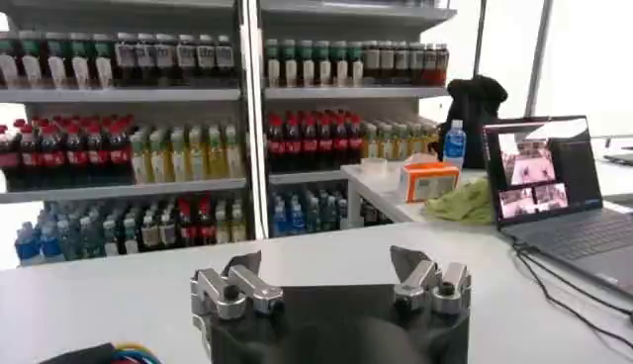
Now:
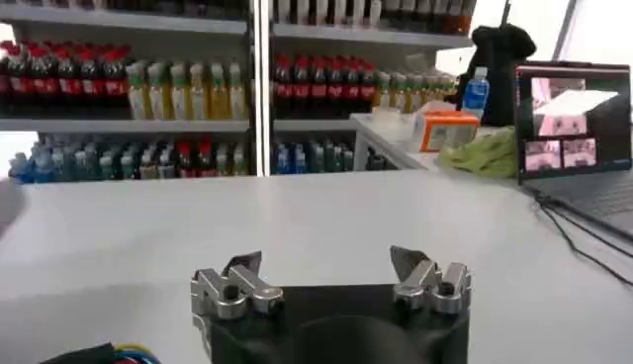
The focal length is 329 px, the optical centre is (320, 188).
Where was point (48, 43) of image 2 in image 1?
[58, 117]
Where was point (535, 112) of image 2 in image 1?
[505, 164]
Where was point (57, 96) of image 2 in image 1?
[65, 167]
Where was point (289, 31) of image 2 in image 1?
[279, 93]
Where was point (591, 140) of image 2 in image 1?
[561, 186]
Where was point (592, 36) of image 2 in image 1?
[560, 75]
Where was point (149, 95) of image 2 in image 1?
[151, 160]
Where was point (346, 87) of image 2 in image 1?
[336, 140]
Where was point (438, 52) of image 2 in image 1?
[420, 101]
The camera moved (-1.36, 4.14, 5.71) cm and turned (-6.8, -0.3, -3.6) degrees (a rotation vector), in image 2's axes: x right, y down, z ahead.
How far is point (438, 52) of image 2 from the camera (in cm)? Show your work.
Match in image 1: (420, 101)
Lens distortion: small
Corrected for the turn = (420, 101) rotated by (6.8, 0.3, 3.6) degrees = (433, 64)
Shift in y = 64 - 52 = 12 px
Pixels from centre = 64 - 188 = -124 px
Depth = (focal length · move down - pixels from centre · move ahead) / shift = (329 · 4.14 - (-124) · 5.71) / 12 = (1362.06 - (-708.04)) / 12 = 2070.1 / 12 = 172.5 cm
